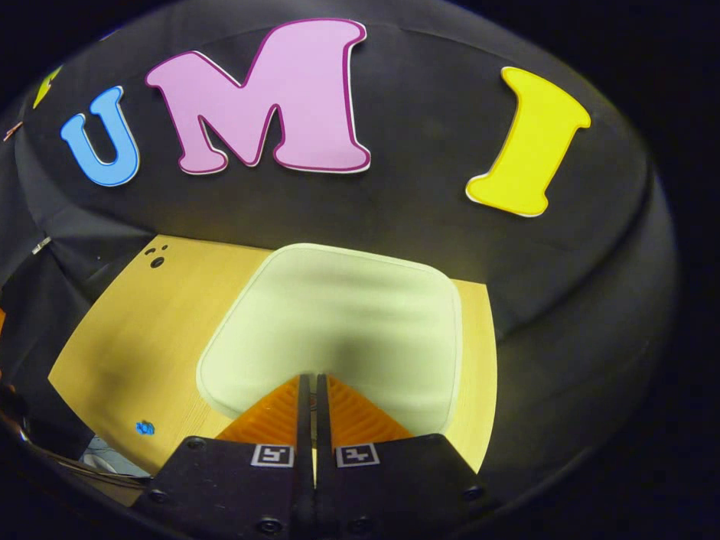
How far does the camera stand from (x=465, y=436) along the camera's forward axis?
345 millimetres

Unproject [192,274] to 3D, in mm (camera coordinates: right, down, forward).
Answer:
(-439, 10, 546)

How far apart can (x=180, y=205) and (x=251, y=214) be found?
191mm

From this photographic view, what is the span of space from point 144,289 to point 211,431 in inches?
18.65

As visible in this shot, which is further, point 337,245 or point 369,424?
point 337,245

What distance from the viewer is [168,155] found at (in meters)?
0.32

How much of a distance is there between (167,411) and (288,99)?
633 mm

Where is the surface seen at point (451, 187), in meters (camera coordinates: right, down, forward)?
(0.152, -0.147, 0.359)

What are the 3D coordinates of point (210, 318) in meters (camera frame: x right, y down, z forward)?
(-0.326, 0.122, 0.462)

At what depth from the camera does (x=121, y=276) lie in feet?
1.62

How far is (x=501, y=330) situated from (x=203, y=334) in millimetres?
849

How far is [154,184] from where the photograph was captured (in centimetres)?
37.9

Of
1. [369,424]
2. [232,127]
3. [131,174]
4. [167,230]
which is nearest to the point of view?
[369,424]

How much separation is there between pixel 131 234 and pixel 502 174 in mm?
1032

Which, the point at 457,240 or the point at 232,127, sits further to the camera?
the point at 457,240

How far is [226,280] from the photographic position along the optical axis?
1.792ft

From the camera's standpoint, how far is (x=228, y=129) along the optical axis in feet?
0.94

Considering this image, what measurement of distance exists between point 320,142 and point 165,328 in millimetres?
540

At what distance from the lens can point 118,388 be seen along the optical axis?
273mm

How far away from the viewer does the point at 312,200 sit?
1.399 feet

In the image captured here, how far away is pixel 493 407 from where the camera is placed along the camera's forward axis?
391 millimetres

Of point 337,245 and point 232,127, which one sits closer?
point 232,127

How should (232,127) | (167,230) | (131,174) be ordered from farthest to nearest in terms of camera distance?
(167,230), (131,174), (232,127)
